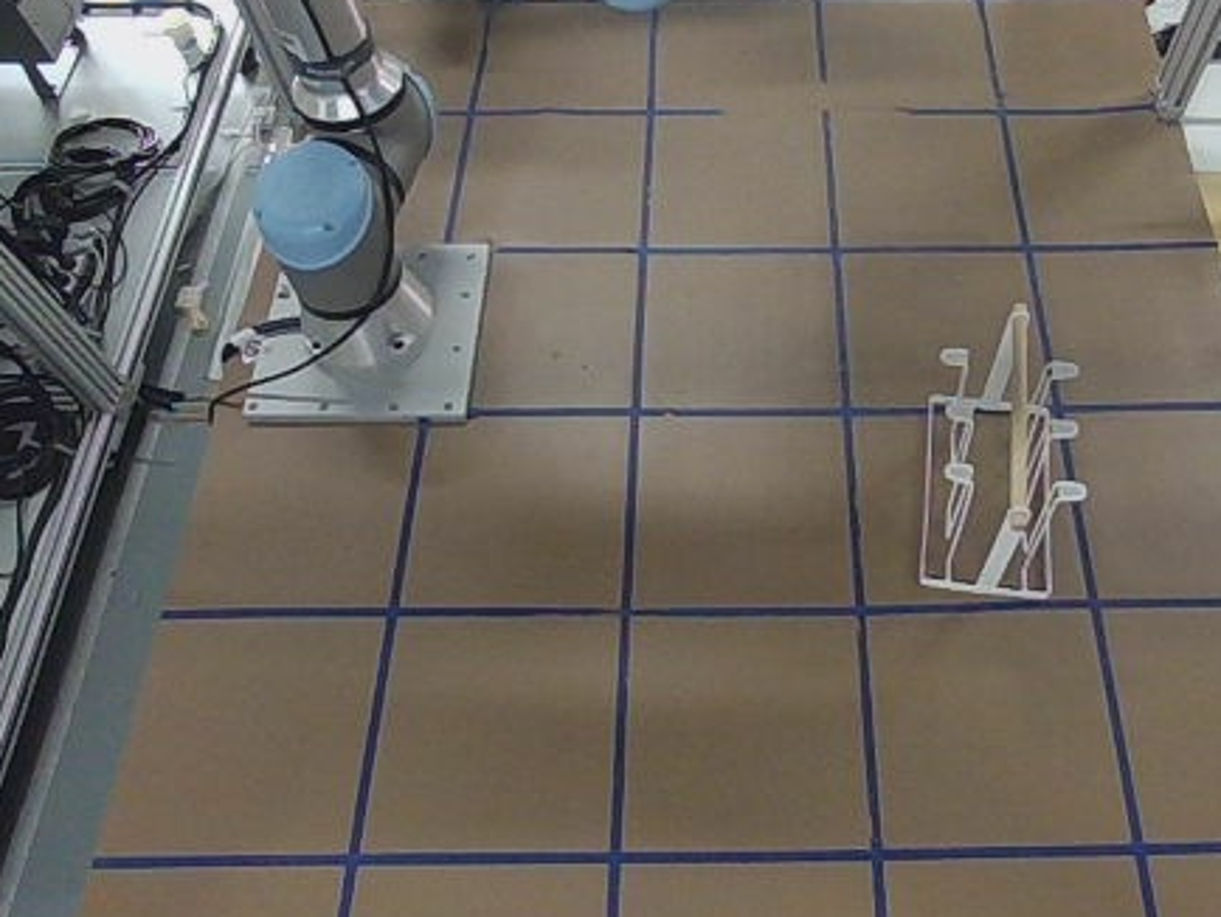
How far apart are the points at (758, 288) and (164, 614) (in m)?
0.744
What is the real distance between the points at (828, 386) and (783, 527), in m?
0.185
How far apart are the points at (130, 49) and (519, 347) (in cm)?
187.9
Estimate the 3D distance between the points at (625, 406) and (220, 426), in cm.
45.9
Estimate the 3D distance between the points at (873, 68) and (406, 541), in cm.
90.9
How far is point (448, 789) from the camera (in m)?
0.977
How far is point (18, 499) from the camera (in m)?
1.859
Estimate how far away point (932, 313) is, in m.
1.248
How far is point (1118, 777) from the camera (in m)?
0.975
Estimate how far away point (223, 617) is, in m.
1.059
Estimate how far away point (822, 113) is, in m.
1.413
